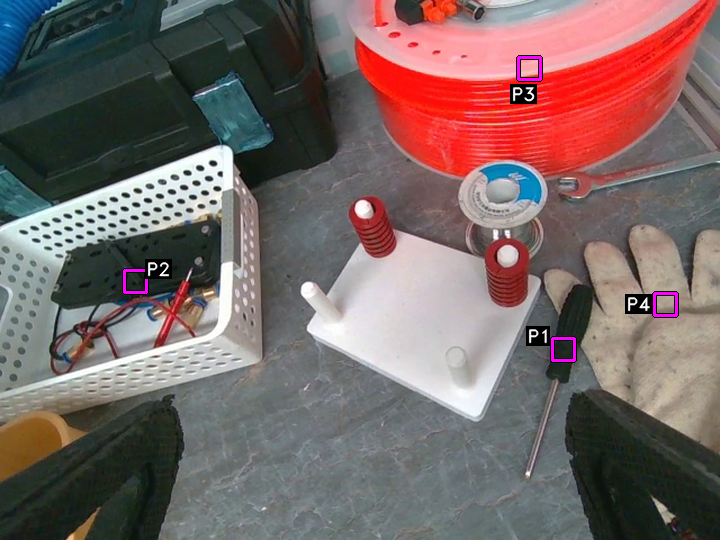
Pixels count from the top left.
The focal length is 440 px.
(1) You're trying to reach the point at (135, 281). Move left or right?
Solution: left
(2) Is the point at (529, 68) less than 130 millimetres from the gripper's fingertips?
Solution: no
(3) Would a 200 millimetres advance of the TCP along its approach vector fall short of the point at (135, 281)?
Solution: yes
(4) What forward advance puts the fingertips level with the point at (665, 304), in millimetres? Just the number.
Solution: 199
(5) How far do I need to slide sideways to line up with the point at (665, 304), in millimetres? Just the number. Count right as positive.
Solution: 216
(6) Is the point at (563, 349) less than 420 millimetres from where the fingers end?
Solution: yes
